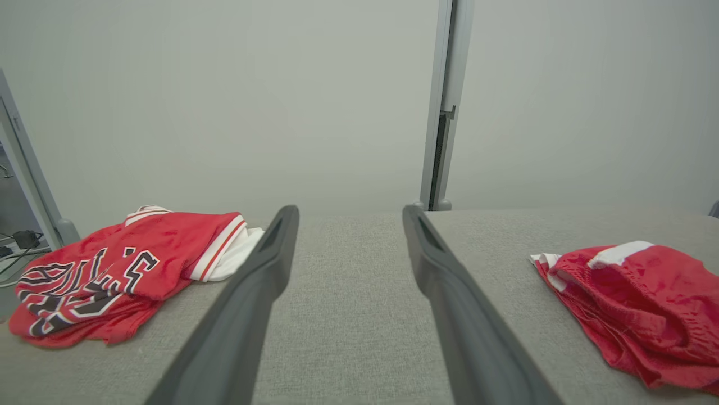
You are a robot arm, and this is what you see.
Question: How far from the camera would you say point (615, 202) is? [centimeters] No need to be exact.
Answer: 83 cm.

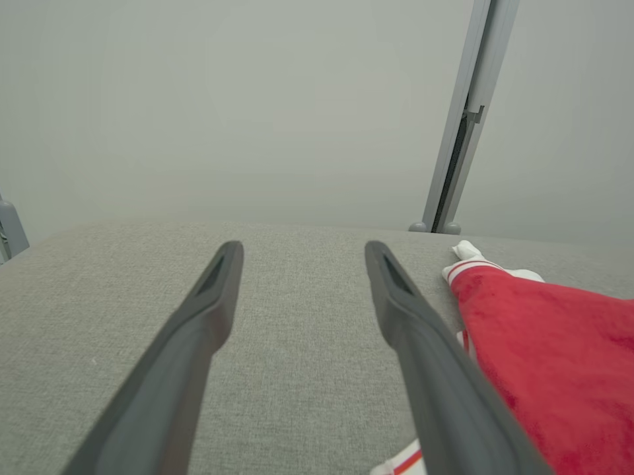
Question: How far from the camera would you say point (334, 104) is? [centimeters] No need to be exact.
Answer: 63 cm.

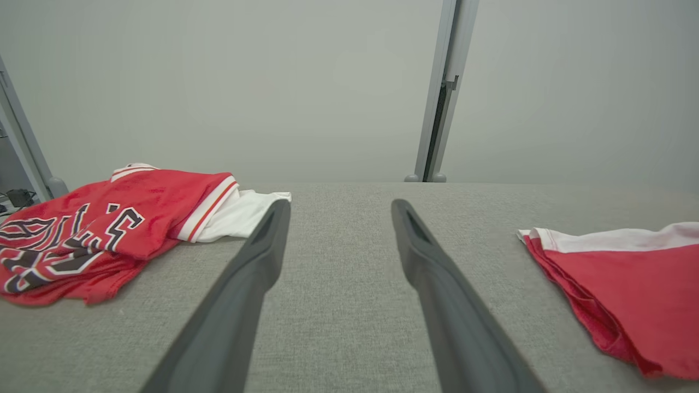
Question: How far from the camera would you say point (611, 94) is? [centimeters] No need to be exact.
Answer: 67 cm.

